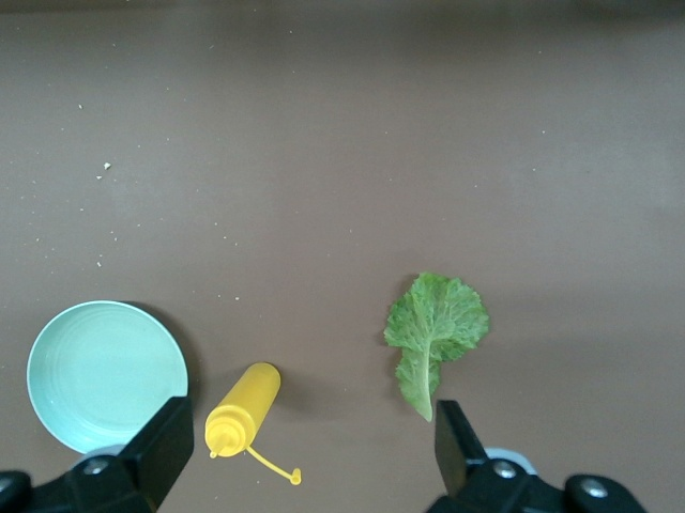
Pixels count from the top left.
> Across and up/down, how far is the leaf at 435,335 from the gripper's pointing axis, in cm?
12.1 centimetres right and 7.0 centimetres down
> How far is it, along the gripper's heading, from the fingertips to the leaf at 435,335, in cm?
32.3 centimetres
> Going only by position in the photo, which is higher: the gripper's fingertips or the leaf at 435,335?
the leaf at 435,335
